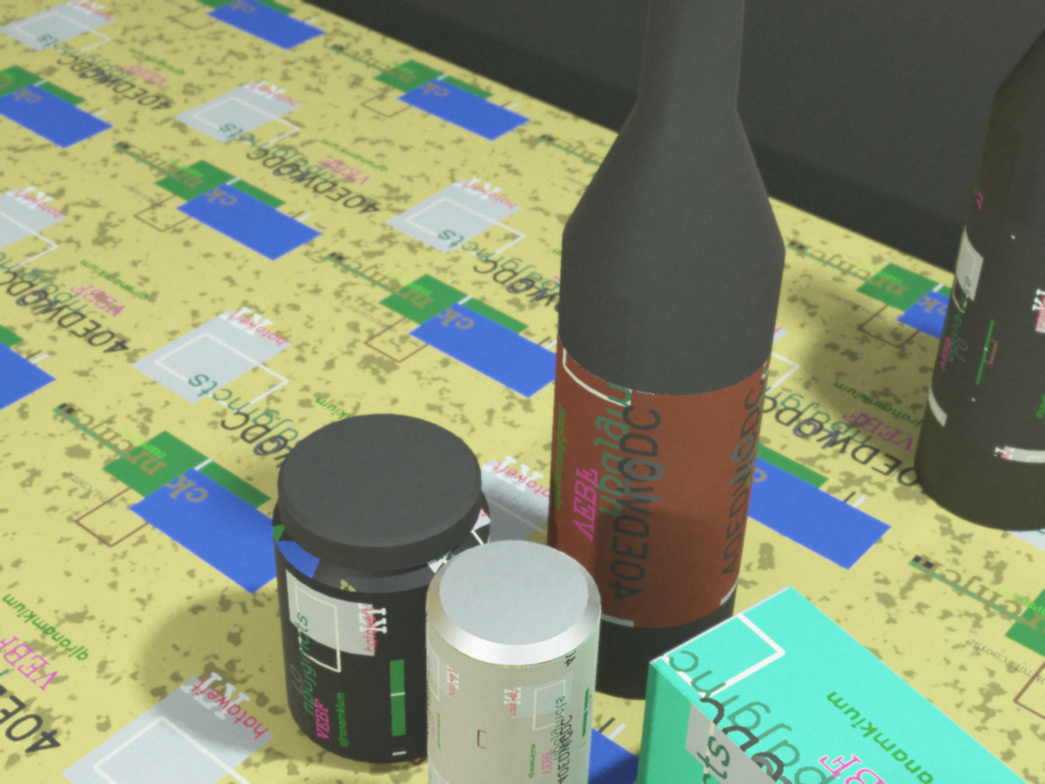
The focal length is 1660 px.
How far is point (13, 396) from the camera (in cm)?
78.5
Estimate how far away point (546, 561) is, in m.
0.51
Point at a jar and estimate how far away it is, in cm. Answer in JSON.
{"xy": [368, 575], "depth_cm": 55.6}
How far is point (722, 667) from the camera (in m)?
0.55
